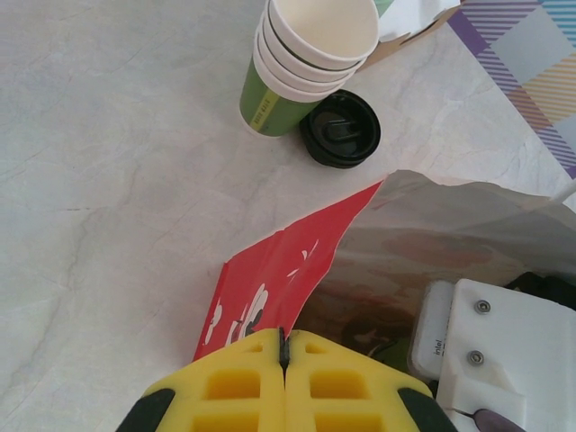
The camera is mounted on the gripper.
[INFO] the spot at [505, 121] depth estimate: 54.5 cm.
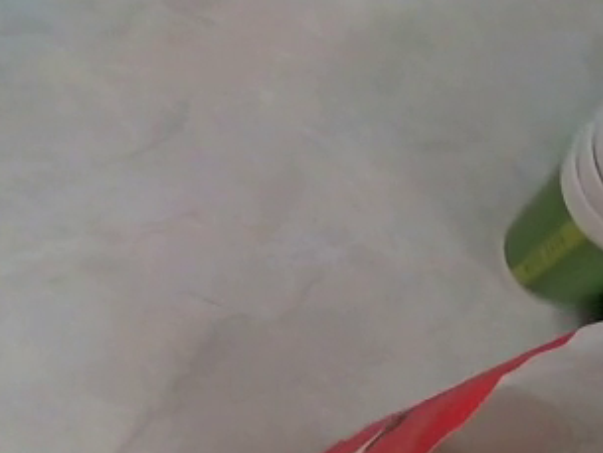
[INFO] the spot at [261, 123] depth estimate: 51.3 cm.
